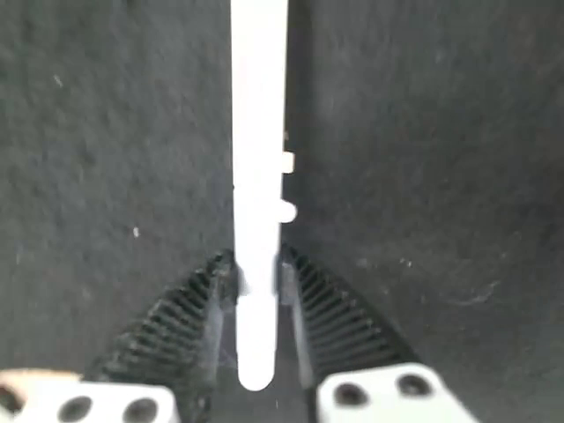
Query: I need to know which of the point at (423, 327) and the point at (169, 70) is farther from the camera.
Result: the point at (423, 327)
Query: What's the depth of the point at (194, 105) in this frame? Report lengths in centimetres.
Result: 11.3 cm
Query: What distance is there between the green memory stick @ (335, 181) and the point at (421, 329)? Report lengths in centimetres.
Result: can't see any green memory stick
